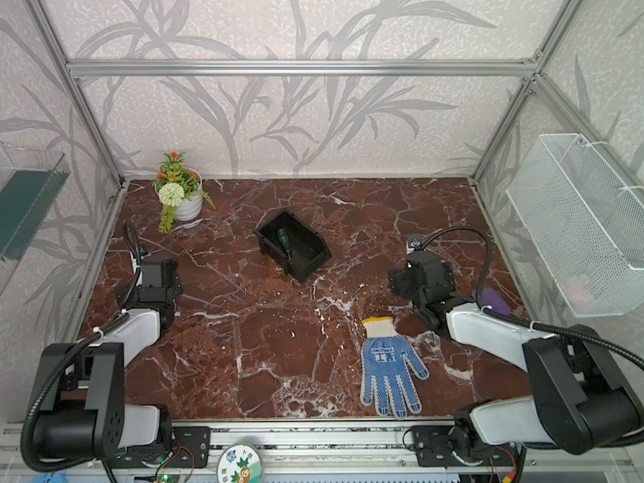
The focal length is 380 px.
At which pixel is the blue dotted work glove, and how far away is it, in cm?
(388, 358), 86.3 cm
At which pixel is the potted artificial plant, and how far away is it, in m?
(177, 187), 0.990 m
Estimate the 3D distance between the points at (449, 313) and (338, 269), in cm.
39.6
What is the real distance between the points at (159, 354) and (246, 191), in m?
0.541
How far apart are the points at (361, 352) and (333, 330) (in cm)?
8.1
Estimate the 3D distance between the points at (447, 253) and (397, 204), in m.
0.208
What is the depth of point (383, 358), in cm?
86.4
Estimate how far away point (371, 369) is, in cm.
84.7
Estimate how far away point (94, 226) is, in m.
1.157
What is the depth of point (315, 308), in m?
0.951
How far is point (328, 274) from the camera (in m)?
1.012
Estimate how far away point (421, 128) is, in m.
1.147
